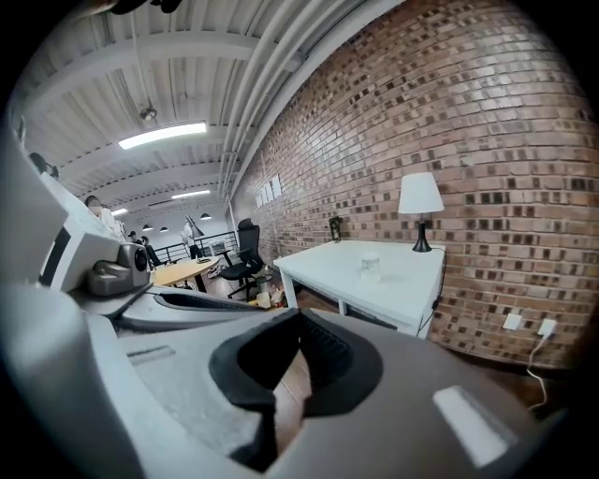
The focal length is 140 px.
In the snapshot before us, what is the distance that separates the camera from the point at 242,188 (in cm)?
375.6

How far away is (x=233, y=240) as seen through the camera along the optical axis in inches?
180.35

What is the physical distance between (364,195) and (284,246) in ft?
4.909

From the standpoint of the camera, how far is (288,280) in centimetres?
92.9

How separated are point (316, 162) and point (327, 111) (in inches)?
18.28

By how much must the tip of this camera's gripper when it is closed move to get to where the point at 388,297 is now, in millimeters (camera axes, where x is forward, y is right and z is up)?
(234, 254, -115)

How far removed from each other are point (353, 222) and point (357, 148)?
548 millimetres

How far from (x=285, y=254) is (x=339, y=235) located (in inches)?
49.20

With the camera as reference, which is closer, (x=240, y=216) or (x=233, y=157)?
(x=233, y=157)

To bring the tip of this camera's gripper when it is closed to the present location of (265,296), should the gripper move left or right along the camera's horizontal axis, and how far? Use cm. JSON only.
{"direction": "left", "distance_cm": 44.8}

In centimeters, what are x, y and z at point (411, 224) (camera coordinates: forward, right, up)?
(70.3, 64.9, 7.5)

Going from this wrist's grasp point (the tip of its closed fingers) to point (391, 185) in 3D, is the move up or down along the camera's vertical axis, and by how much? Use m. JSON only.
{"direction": "up", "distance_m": 0.372}

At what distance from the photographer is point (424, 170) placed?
57.0cm

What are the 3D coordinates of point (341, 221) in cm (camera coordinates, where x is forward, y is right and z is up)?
(116.0, 34.2, 13.9)

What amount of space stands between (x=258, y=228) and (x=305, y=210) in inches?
34.68

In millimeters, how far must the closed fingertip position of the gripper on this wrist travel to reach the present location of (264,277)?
2019

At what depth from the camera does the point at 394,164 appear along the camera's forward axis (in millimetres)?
697

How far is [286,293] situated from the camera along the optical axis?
0.957 m

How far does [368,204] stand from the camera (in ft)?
3.018

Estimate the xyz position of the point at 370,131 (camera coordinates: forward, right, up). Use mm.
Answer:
(750, 460, 704)

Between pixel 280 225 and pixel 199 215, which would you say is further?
pixel 199 215

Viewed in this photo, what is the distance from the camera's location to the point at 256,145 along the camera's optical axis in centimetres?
233.6

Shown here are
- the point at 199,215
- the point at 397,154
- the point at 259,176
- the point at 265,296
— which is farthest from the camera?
the point at 199,215

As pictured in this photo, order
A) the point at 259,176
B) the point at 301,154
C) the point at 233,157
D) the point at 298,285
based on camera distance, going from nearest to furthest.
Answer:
the point at 301,154 < the point at 298,285 < the point at 259,176 < the point at 233,157

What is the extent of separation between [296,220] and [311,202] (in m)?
0.391

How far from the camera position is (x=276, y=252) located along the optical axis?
254.4 cm
